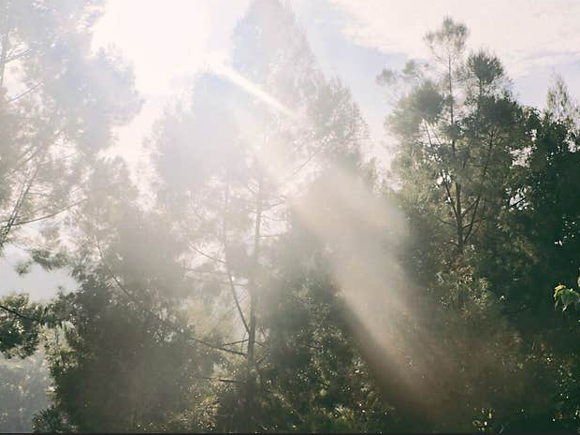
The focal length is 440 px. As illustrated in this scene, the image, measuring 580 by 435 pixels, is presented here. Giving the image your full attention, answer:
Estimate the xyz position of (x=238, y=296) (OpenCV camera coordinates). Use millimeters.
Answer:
(-1724, 2665, 15423)

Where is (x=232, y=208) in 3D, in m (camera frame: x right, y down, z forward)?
(-1.87, -0.34, 14.83)

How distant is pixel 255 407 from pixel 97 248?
6963 millimetres

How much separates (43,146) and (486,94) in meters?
17.8

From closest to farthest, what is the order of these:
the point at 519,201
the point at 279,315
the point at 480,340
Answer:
1. the point at 480,340
2. the point at 279,315
3. the point at 519,201

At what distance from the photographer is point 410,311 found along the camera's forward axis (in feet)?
40.2

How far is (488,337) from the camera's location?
10.9 meters

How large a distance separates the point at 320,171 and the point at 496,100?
31.8ft

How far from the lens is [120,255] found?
1434 centimetres

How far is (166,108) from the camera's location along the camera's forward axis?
49.1ft

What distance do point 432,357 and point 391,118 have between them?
40.9 ft

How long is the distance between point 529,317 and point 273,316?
10.5 metres

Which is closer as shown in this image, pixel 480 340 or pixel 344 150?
pixel 480 340

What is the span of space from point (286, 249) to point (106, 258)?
18.5 ft

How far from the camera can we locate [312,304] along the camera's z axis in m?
13.4

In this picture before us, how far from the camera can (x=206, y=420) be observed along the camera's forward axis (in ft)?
44.1

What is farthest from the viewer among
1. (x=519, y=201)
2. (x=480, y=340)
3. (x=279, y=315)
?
(x=519, y=201)

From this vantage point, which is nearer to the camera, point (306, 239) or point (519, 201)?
point (306, 239)

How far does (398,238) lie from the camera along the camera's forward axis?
13.8 m

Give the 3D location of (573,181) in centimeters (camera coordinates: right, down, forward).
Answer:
(1228, -153, 1777)

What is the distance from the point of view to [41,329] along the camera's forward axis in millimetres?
14912

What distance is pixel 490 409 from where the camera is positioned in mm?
10761

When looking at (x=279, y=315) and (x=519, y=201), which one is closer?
(x=279, y=315)
